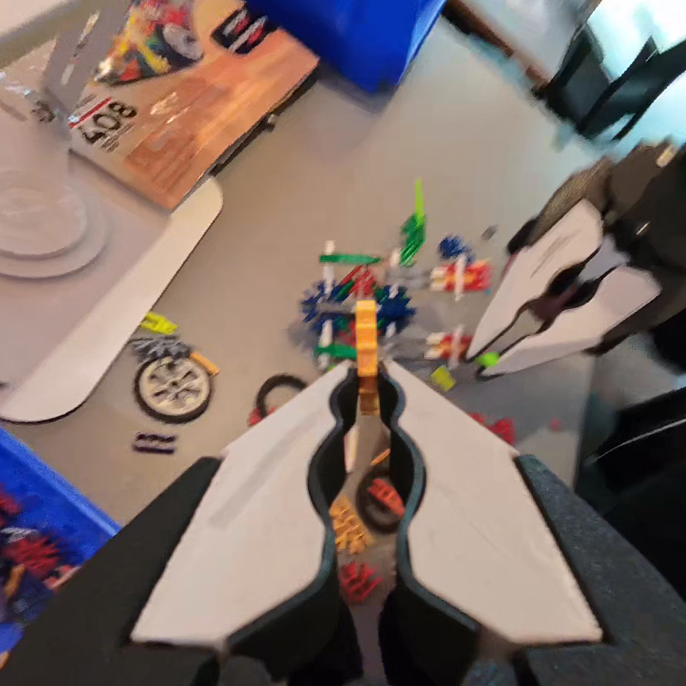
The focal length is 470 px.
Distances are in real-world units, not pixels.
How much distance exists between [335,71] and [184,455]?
16.69 inches

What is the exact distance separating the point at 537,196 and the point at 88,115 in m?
0.462

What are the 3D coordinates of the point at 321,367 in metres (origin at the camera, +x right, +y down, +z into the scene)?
(-0.014, 0.022, 0.351)

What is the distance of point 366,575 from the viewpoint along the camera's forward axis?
0.285 m

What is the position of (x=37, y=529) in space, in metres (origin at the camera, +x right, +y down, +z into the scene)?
(-0.150, 0.095, 0.234)

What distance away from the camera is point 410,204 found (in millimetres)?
482

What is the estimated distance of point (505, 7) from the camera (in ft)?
5.270

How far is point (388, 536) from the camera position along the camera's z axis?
308 mm

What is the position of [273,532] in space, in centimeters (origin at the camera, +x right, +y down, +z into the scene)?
(-1.1, 3.2, 7.5)

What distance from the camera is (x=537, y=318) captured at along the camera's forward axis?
0.313m

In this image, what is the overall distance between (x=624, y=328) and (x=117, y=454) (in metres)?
0.287

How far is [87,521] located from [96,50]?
0.263 m

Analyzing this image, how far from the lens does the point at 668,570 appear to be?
0.810 ft

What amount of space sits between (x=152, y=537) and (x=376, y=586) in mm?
254

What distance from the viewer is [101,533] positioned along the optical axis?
173 mm

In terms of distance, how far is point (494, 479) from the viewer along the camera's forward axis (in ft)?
0.277

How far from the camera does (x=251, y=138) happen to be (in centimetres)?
43.6
